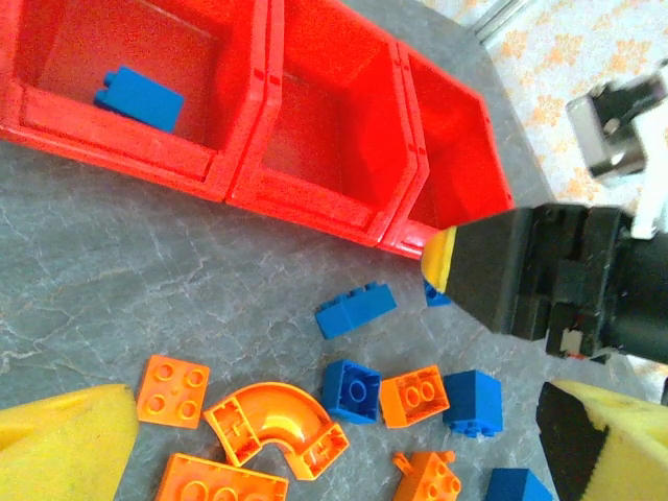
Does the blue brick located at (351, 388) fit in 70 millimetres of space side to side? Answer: yes
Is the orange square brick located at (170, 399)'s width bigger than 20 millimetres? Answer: yes
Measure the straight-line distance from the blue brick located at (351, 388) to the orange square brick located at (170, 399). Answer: about 113 millimetres
